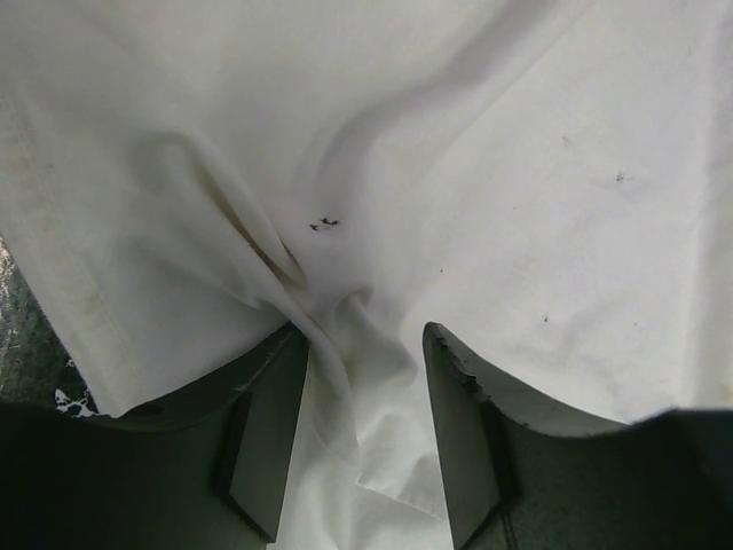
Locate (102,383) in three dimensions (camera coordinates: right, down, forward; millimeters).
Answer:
(-71, 28, 118)

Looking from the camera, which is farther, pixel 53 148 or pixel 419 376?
pixel 419 376

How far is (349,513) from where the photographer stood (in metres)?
0.165

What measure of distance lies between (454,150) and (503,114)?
1.08 inches

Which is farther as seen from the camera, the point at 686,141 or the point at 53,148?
the point at 686,141

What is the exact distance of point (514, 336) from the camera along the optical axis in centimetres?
19.4

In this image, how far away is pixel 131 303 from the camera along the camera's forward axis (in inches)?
4.81

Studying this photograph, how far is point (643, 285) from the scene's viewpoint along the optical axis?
9.08 inches

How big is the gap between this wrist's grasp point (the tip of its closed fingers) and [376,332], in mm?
7

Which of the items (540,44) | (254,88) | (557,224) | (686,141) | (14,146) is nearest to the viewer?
(14,146)

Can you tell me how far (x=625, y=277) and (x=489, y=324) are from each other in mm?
89

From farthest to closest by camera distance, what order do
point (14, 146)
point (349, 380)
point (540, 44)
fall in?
point (540, 44) → point (349, 380) → point (14, 146)

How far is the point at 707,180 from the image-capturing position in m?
0.241

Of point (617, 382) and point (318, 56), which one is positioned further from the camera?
point (617, 382)

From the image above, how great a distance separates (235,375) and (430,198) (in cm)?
9.8

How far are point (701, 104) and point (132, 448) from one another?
28.7cm

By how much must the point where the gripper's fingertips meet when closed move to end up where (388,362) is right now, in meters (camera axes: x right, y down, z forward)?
(0.009, 0.010, 0.009)

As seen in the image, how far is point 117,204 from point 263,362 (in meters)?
0.060

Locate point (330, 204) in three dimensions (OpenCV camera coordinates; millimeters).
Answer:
(-12, -24, 145)

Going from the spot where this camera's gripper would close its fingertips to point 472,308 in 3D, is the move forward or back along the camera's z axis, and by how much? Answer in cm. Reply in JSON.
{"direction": "forward", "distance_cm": 3.1}

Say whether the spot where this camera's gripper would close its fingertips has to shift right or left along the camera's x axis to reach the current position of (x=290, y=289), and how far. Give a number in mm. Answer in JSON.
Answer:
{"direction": "left", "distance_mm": 23}

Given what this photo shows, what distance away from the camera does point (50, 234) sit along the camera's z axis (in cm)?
11.1

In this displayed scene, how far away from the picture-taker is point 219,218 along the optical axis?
12.5 cm

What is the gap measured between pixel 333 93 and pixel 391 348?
0.287 ft

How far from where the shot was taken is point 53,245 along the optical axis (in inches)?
4.36

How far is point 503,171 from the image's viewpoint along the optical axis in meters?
0.176

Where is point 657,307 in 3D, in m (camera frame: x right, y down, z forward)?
(0.157, 0.015, 0.240)
